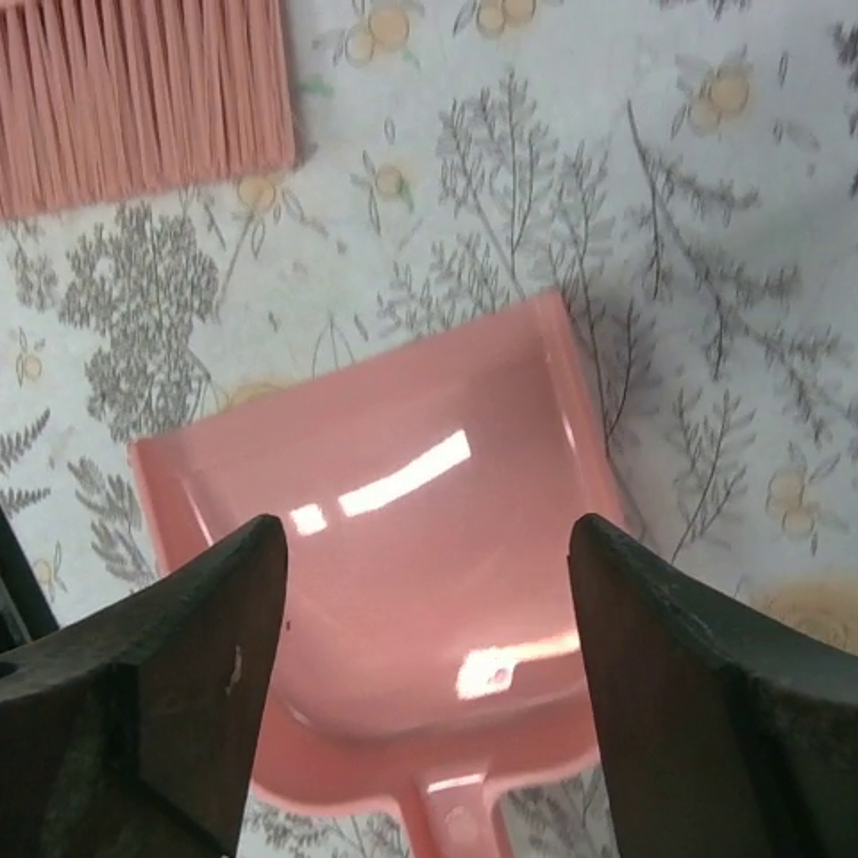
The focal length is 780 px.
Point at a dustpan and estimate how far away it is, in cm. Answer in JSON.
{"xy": [420, 460], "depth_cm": 23.6}
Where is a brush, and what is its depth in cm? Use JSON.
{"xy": [120, 99], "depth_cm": 23.5}
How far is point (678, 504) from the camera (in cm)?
21.9
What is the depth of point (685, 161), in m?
0.205
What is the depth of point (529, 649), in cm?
23.7
